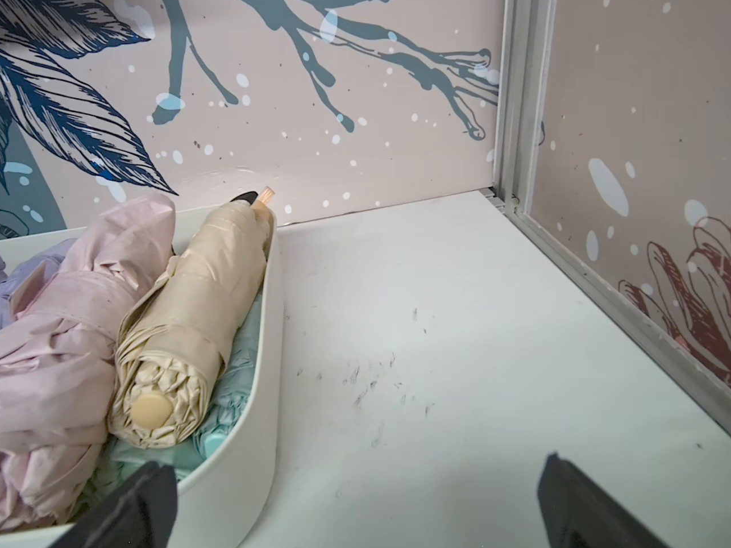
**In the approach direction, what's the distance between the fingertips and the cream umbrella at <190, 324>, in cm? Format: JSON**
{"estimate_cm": 8.2}

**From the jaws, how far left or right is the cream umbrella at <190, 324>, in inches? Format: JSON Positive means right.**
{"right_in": -3.0}

